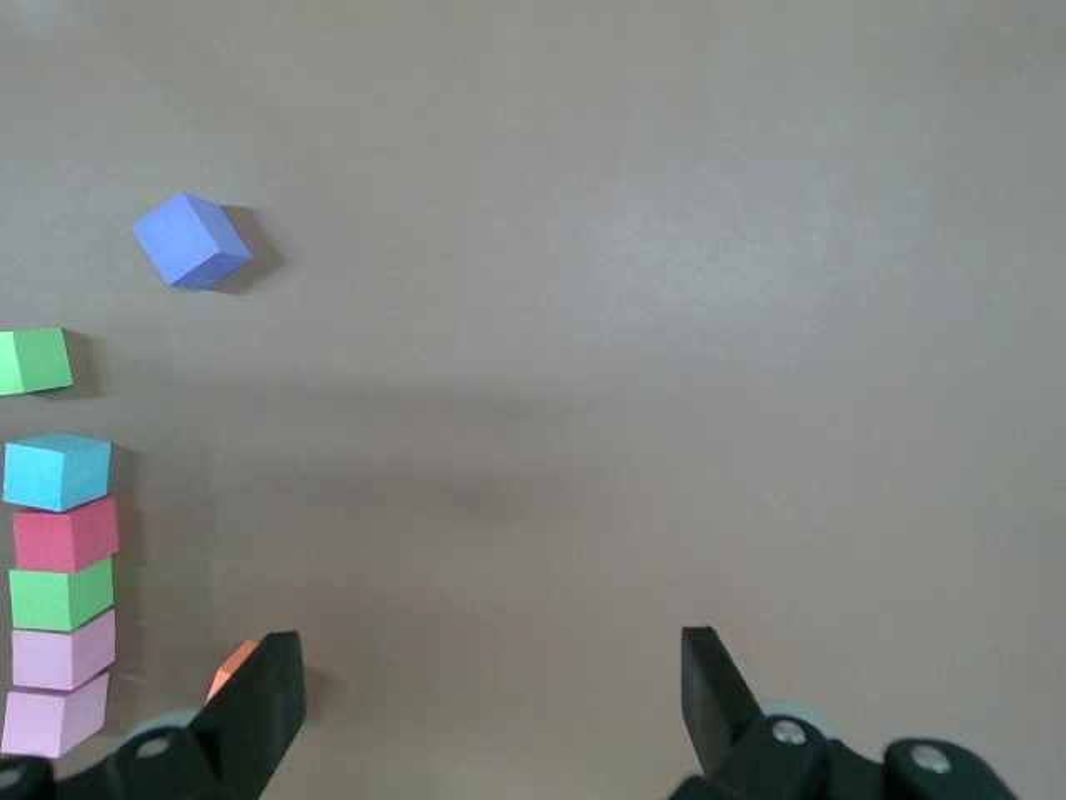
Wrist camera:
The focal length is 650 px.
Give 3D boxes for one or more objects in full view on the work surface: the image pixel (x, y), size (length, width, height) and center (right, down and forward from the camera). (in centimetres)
1. blue cube: [190, 240], [7.2, 6.9, 6.4], [-31.0, -14.6, 60.5] cm

